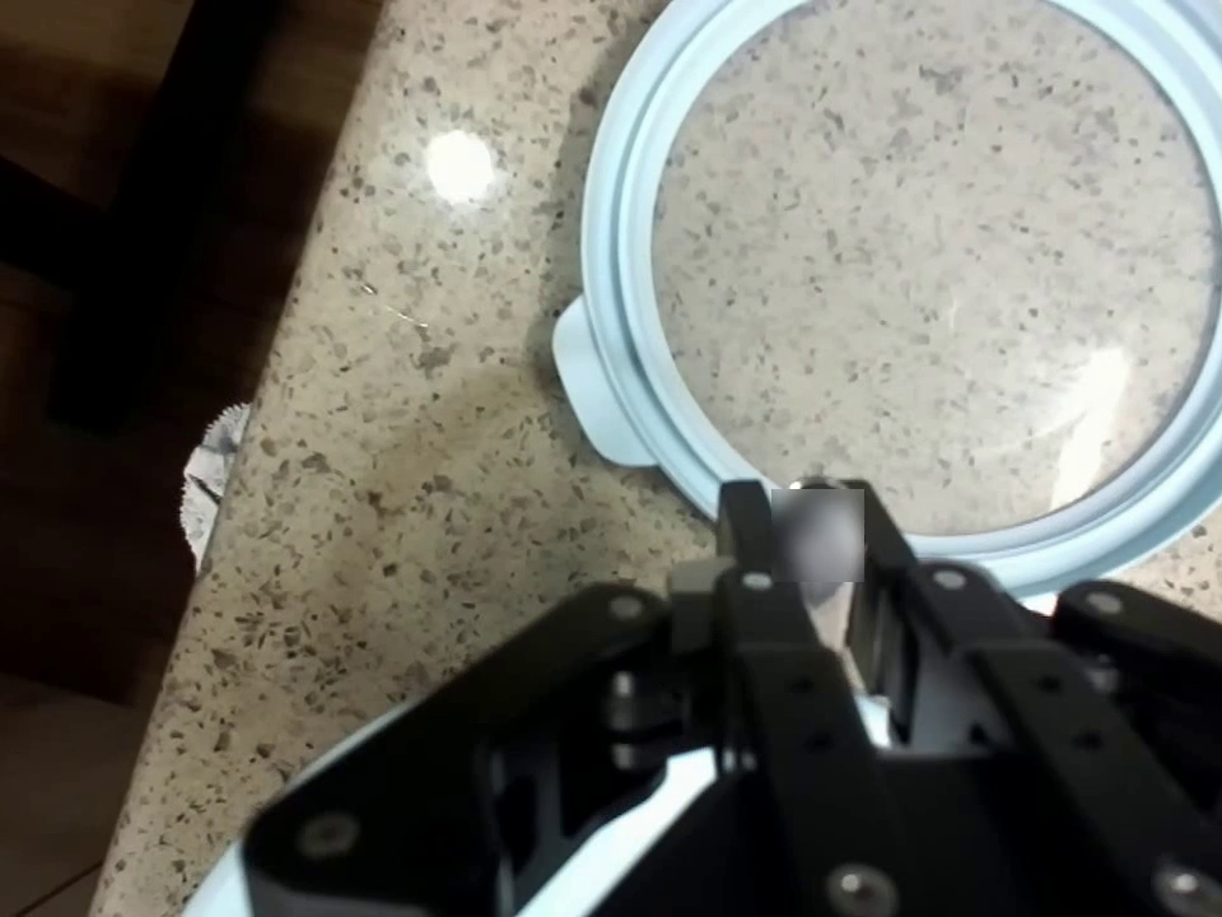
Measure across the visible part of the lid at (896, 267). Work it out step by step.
Actual span ≈ 15.1 cm
Endpoints: (654, 267), (1217, 267)
Span in the image = 1217 - 654 = 563 px
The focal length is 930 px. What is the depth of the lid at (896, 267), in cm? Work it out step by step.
Depth = focal length · actual span / span in the image = 930 · 15.1 / 563 = 24.9 cm
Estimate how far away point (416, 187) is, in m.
0.254
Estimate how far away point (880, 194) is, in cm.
25.3
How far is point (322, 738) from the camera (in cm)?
24.3
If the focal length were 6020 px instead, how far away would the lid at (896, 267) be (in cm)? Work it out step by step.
Depth = focal length · actual span / span in the image = 6020 · 15.1 / 563 = 161.5 cm
